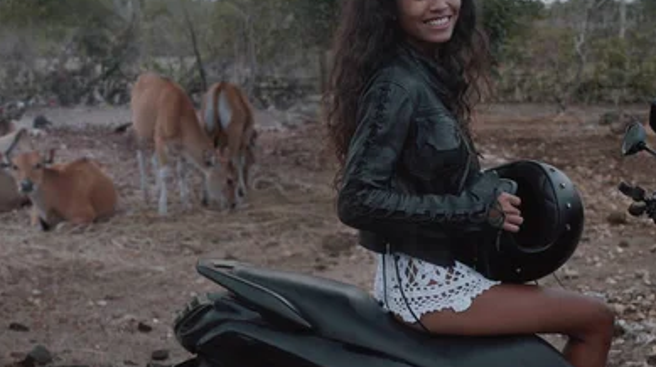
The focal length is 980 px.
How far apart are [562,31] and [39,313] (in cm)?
1424

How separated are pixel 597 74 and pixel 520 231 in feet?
48.3

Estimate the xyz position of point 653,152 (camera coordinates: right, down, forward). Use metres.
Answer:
(0.88, -0.08, 2.60)

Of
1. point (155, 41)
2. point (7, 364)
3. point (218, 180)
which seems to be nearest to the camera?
point (7, 364)

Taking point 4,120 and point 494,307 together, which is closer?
point 494,307

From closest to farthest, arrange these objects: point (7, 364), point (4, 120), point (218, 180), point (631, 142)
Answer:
1. point (631, 142)
2. point (7, 364)
3. point (218, 180)
4. point (4, 120)

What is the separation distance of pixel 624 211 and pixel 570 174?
183 centimetres

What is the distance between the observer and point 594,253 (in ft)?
24.6

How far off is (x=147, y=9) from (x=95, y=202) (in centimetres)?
1236

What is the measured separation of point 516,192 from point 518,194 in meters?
0.01

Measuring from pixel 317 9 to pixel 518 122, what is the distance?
435cm

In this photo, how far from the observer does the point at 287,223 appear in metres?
9.45

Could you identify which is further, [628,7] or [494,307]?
[628,7]

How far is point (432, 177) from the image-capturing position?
9.02 ft

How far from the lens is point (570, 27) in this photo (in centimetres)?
1881

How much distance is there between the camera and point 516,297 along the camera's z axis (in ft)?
8.95

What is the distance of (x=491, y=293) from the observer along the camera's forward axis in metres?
2.73

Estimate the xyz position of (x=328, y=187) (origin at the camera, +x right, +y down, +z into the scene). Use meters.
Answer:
(0.00, 0.05, 11.13)

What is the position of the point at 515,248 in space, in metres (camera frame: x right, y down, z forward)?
(0.53, 0.19, 2.76)

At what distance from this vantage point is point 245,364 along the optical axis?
2.74 m

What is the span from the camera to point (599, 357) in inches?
112

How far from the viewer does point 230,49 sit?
687 inches

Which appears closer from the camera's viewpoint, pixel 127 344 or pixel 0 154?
pixel 127 344
